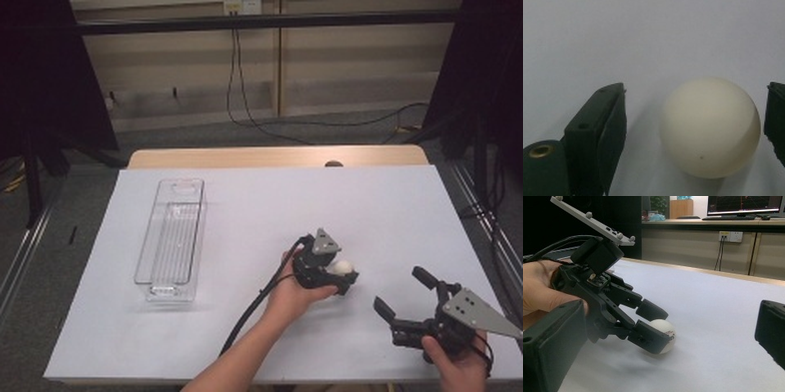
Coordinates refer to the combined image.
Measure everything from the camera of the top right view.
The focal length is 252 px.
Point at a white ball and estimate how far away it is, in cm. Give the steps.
Location: (710, 126)
Edge pixels: (710, 77), (710, 178)
Apparent size = 178 - 77 = 101 px
True size ~ 3.7 cm
Depth = focal length * true size / apparent size = 252 * 3.7 / 101 = 9.2 cm
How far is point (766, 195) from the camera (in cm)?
11.0
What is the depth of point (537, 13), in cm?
16.2
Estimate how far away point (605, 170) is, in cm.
7.2
